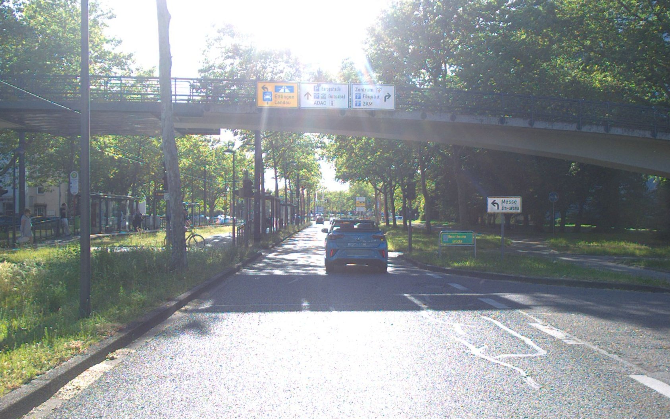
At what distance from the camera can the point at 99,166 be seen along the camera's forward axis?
64926mm

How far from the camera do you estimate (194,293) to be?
11.8 m

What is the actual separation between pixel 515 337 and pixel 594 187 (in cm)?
4303

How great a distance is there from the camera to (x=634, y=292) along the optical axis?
1329 cm

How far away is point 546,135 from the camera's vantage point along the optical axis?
2839 centimetres

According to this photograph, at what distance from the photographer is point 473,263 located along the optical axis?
18308 mm

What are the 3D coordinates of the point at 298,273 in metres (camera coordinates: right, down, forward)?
(-0.99, 1.66, 17.25)

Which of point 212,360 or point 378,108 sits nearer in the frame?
point 212,360

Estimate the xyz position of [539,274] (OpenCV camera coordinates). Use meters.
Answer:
(5.04, 1.53, 15.89)

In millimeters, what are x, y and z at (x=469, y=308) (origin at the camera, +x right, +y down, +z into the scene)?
(2205, 1560, 10571)

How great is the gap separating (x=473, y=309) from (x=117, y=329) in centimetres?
567

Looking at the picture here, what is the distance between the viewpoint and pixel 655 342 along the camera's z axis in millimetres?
7873

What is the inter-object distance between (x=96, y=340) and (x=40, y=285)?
4.83 metres

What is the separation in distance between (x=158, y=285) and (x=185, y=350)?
4.93m

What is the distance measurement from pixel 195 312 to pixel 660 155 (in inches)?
1004

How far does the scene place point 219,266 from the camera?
658 inches

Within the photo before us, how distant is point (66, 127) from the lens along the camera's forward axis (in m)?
27.3

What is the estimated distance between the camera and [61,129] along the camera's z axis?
27.8 metres

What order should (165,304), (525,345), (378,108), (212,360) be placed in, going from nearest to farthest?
(212,360), (525,345), (165,304), (378,108)

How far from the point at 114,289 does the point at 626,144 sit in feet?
80.8

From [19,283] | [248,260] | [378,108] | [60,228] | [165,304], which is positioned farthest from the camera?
[60,228]

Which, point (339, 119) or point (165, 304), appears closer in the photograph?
point (165, 304)
